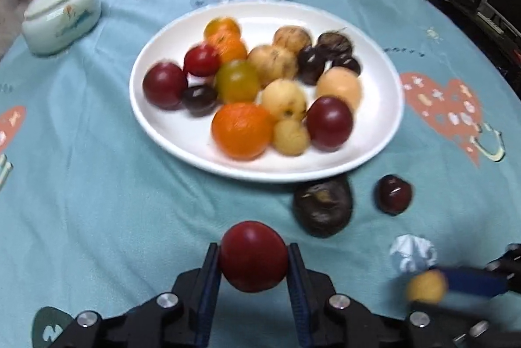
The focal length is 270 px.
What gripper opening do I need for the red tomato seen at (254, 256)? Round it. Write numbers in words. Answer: Three centimetres
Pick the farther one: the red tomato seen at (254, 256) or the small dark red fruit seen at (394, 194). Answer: The small dark red fruit
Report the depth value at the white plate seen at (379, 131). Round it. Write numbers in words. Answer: Twenty centimetres
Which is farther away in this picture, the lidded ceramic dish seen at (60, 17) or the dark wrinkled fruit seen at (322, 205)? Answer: The lidded ceramic dish
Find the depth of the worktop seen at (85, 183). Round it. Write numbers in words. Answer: Nineteen centimetres
